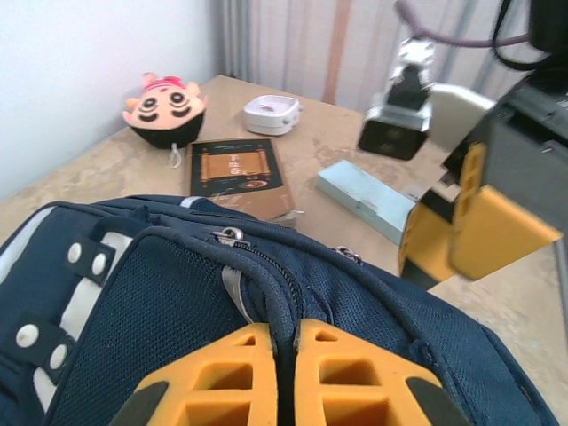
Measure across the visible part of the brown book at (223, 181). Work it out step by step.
Physical size ≈ 14.4 cm
Edge pixels: (189, 181), (286, 181)
Size in the image = 286 - 189 = 97 px
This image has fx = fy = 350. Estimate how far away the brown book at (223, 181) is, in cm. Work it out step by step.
Depth = focal length * physical size / size in the image = 350 * 14.4 / 97 = 52.0 cm
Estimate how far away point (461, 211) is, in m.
0.15
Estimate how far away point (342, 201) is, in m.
0.51
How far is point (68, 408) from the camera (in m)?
0.11
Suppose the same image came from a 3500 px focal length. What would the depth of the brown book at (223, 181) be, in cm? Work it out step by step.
Depth = focal length * physical size / size in the image = 3500 * 14.4 / 97 = 519.6 cm
